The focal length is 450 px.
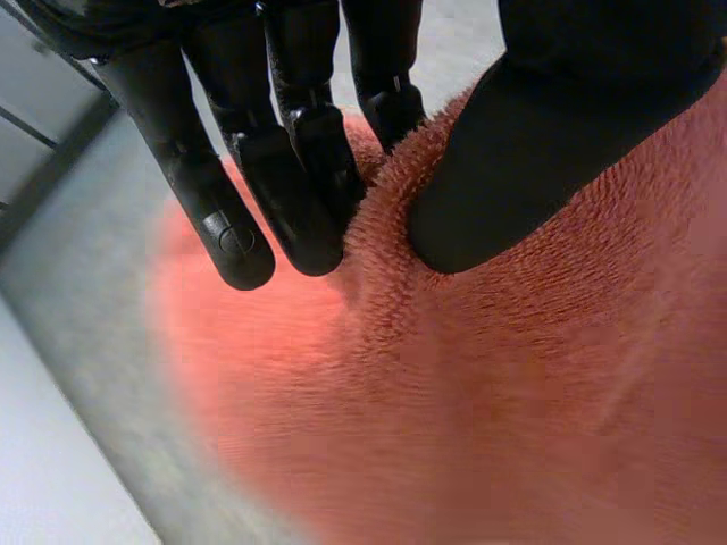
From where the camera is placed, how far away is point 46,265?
1.094 meters

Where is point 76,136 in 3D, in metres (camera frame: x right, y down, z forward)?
(-0.790, -0.384, 1.213)

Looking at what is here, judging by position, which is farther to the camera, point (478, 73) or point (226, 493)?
point (478, 73)

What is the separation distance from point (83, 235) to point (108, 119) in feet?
1.273

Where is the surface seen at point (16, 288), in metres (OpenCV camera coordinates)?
(-0.871, 0.031, 1.106)

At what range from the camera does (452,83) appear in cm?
78.4

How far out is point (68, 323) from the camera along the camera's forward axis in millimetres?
964

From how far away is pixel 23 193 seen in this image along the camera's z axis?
1167 mm

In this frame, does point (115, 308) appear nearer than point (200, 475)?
No

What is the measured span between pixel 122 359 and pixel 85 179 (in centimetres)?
61.6

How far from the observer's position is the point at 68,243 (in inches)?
43.23

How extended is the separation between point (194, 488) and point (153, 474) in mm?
91

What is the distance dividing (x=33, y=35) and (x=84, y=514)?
3.579 ft

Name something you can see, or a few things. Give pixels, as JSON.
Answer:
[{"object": "towel", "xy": [512, 397]}]

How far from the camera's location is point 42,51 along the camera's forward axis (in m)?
1.090

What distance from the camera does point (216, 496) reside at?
643mm

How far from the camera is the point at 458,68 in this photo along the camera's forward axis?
2.607ft

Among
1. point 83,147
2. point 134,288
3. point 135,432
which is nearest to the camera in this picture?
point 135,432
